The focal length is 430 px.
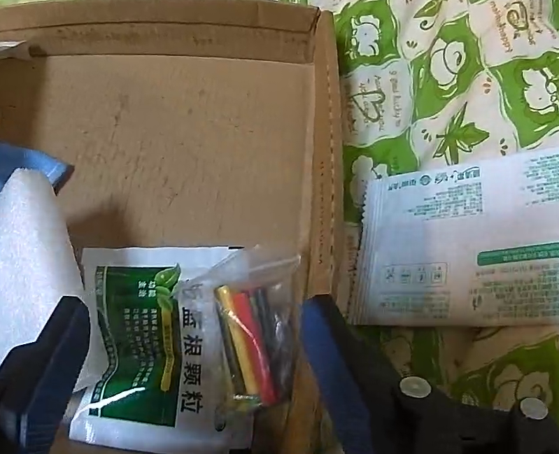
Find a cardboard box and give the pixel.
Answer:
(175, 134)

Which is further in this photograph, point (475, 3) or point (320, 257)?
point (475, 3)

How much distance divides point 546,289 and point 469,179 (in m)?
0.059

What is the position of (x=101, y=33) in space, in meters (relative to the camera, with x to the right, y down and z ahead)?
(-0.098, -0.110, 0.215)

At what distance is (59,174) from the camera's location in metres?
0.187

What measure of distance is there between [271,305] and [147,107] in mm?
123

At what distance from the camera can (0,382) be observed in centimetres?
6.8

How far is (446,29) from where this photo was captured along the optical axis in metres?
0.192

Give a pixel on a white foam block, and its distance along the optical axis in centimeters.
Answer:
(22, 274), 14.2 centimeters

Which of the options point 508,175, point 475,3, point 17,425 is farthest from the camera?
point 475,3

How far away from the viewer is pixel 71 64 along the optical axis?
221mm

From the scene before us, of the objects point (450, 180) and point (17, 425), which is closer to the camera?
point (17, 425)

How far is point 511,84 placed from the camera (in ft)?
0.547

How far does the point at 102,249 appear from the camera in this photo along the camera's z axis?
17.3 centimetres

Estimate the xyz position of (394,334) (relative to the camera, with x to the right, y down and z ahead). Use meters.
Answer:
(0.048, 0.043, 0.170)

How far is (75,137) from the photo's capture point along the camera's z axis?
20.1cm

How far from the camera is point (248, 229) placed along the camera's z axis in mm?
191

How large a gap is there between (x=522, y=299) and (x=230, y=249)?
0.120 m

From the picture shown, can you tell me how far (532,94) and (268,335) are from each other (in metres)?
0.149

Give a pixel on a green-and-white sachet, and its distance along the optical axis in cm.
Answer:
[140, 344], 15.7 cm
